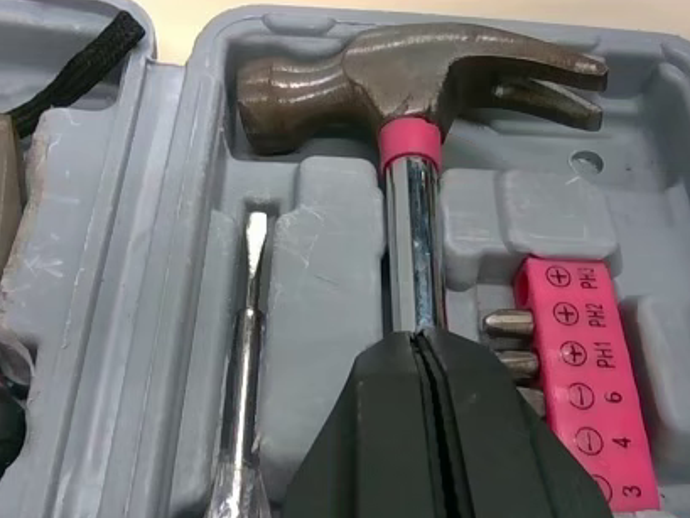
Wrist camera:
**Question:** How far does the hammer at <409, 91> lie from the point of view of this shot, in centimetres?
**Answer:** approximately 13.4 cm

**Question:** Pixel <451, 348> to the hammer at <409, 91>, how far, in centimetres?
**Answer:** approximately 6.3 cm

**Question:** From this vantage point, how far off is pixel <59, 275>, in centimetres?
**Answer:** approximately 11.2 cm

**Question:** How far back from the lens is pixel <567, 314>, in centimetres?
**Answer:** approximately 11.0 cm

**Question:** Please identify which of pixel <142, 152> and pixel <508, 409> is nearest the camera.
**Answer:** pixel <508, 409>

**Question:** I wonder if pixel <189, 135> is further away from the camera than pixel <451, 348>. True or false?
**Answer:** true

